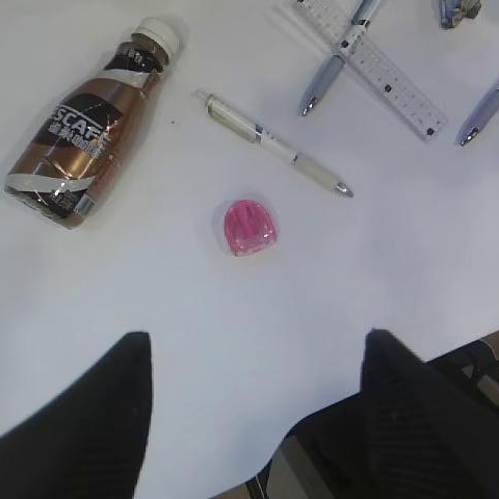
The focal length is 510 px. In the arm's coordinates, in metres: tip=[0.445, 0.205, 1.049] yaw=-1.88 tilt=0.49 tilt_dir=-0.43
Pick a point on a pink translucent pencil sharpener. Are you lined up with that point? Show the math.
Pink translucent pencil sharpener: pixel (251, 233)
Where the gripper would land: (227, 316)
Error right in the picture ≈ 0.016 m
Error up in the picture ≈ 0.064 m
Picture right, in the arm's axes = (cos(yaw), sin(yaw)) = (cos(-1.88), sin(-1.88)) = (-0.304, -0.953)
Picture up, in the arm's axes = (-sin(yaw), cos(yaw)) = (0.953, -0.304)
Move = error right * picture right + error up * picture up = 0.016 * (-0.304, -0.953) + 0.064 * (0.953, -0.304) = (0.056, -0.035) m
Target = tip + move = (0.445, 0.205) + (0.056, -0.035) = (0.501, 0.170) m
Distance to move = sqrt(0.056^2 + (-0.035)^2) = 0.066 m
Lined up (within 0.02 m)? 0.066 >= 0.02, so no
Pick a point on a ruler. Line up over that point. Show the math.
Ruler: pixel (326, 20)
Where the gripper would land: (227, 316)
Error right in the picture ≈ 0.077 m
Error up in the picture ≈ 0.244 m
Picture right, in the arm's axes = (cos(yaw), sin(yaw)) = (cos(-1.88), sin(-1.88)) = (-0.304, -0.953)
Picture up, in the arm's axes = (-sin(yaw), cos(yaw)) = (0.953, -0.304)
Move = error right * picture right + error up * picture up = 0.077 * (-0.304, -0.953) + 0.244 * (0.953, -0.304) = (0.209, -0.148) m
Target = tip + move = (0.445, 0.205) + (0.209, -0.148) = (0.654, 0.057) m
Distance to move = sqrt(0.209^2 + (-0.148)^2) = 0.256 m
Lined up already (within 0.02 m)? 0.256 >= 0.02, so no
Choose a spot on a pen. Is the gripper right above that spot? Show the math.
Pen: pixel (220, 111)
Where the gripper would land: (227, 316)
Error right in the picture ≈ -0.008 m
Error up in the picture ≈ 0.161 m
Picture right, in the arm's axes = (cos(yaw), sin(yaw)) = (cos(-1.88), sin(-1.88)) = (-0.304, -0.953)
Picture up, in the arm's axes = (-sin(yaw), cos(yaw)) = (0.953, -0.304)
Move = error right * picture right + error up * picture up = -0.008 * (-0.304, -0.953) + 0.161 * (0.953, -0.304) = (0.156, -0.041) m
Target = tip + move = (0.445, 0.205) + (0.156, -0.041) = (0.601, 0.164) m
Distance to move = sqrt(0.156^2 + (-0.041)^2) = 0.161 m
Lined up (within 0.02 m)? 0.161 >= 0.02, so no
